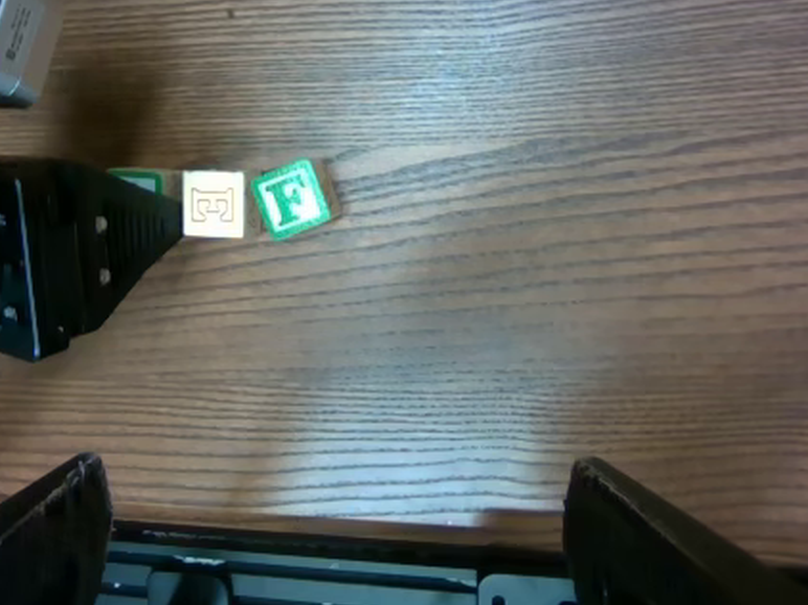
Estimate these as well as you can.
lateral correction for the block seen at (293, 190) ... left
depth reading for the block seen at (293, 190) (cm) ... 27.9
